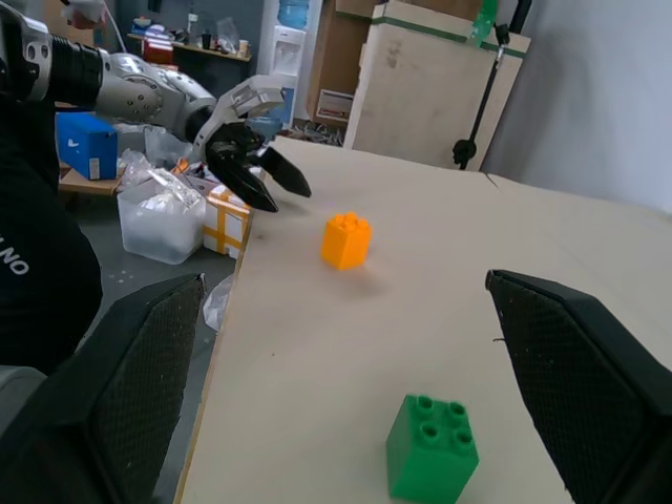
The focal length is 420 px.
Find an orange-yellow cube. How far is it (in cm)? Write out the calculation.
Location: (345, 239)
Edge pixels: (338, 268), (354, 213)
Apparent size = √((354 - 338)² + (268 - 213)²) = 57 px
Actual size ≈ 5.1 cm
Distance from the camera = focal length × actual size / apparent size = 420 × 5.1 / 57 = 37.6 cm
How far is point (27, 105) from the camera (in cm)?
36.3
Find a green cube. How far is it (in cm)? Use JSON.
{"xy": [431, 446], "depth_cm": 18.5}
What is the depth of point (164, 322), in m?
0.078
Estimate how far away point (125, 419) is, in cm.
6.1
